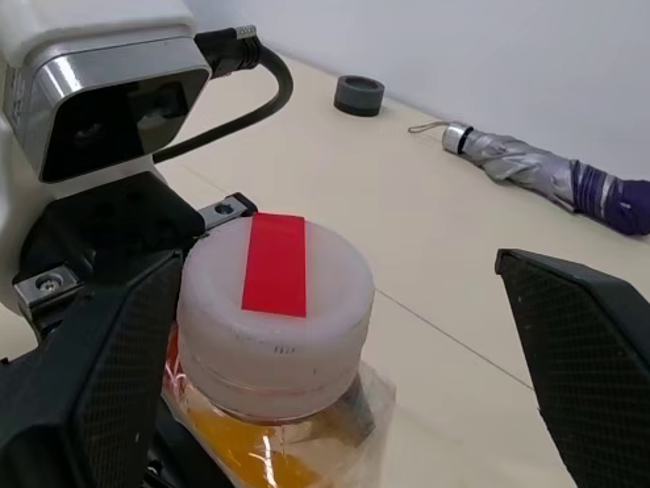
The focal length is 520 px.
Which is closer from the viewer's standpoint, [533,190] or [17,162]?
[17,162]

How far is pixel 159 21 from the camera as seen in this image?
121 mm

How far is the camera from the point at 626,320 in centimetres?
7.3

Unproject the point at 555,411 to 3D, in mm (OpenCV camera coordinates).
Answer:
(36, 26, 86)

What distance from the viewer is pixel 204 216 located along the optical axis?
170 millimetres

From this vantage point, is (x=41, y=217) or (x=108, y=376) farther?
(x=41, y=217)

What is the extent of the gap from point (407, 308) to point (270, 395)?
273mm

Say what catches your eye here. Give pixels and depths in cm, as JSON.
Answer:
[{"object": "white cap", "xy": [275, 284], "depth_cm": 10.6}]

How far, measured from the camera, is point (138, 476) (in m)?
0.076

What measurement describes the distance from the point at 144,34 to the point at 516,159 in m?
0.499

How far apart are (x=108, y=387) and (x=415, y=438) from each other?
9.68 inches

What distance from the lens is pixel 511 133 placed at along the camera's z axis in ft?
2.137

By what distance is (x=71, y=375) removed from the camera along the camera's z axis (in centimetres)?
5.9

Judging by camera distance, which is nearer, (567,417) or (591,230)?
(567,417)

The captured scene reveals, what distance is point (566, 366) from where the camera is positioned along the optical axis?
3.25 inches

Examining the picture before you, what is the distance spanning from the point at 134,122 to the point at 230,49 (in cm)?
4.0

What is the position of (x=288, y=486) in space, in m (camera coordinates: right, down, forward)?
(-0.008, 0.054, 0.118)

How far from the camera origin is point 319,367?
0.103 meters
